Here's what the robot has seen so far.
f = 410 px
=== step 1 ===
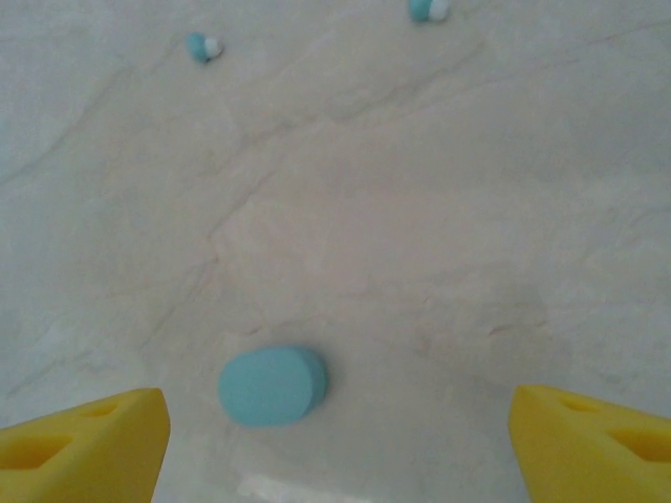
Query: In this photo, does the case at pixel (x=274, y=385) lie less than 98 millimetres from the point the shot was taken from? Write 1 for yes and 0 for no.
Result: 0
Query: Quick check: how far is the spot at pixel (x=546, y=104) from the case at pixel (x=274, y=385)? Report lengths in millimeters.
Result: about 199 millimetres
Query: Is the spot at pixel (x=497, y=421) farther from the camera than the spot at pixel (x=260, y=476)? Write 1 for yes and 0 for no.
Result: 0
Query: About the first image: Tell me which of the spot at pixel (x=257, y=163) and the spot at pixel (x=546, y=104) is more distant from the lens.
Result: the spot at pixel (x=257, y=163)
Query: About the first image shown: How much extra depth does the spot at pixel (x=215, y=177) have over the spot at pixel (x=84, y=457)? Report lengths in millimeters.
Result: about 213 millimetres
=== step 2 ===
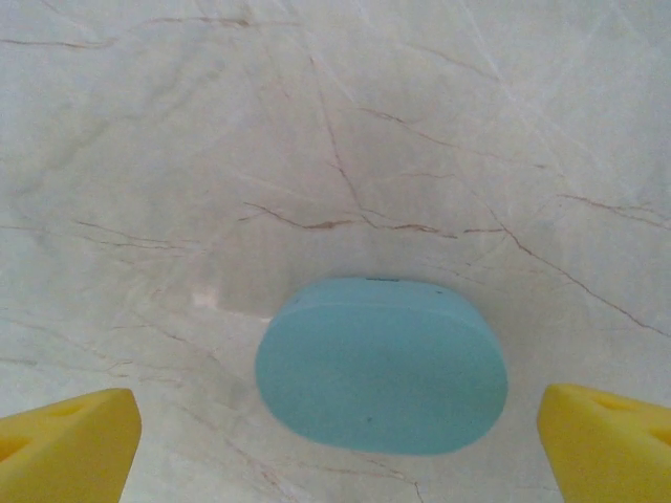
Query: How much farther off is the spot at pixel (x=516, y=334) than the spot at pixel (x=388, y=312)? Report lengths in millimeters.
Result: about 22 millimetres
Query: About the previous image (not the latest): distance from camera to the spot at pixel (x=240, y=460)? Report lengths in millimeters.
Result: about 245 millimetres
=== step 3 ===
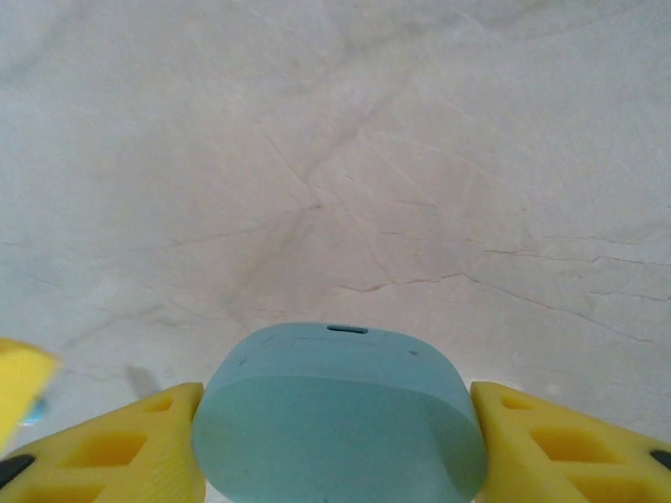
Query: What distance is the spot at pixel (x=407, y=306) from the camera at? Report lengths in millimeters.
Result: about 221 millimetres
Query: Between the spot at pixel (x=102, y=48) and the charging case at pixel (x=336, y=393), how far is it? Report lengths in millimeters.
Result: about 265 millimetres
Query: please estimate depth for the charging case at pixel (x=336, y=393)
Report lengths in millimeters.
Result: about 75 millimetres
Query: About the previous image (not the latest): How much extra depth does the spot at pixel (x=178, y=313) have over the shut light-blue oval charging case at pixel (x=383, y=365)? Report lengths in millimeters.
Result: about 32 millimetres
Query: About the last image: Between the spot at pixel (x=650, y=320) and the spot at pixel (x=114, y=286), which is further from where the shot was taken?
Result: the spot at pixel (x=114, y=286)
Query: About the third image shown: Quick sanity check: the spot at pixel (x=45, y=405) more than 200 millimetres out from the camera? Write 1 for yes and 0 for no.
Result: 1
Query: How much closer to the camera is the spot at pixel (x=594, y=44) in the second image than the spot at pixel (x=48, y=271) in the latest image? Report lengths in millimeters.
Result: 205 millimetres
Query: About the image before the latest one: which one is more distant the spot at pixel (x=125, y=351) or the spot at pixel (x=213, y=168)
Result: the spot at pixel (x=125, y=351)
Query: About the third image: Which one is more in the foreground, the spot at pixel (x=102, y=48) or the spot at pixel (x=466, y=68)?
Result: the spot at pixel (x=466, y=68)
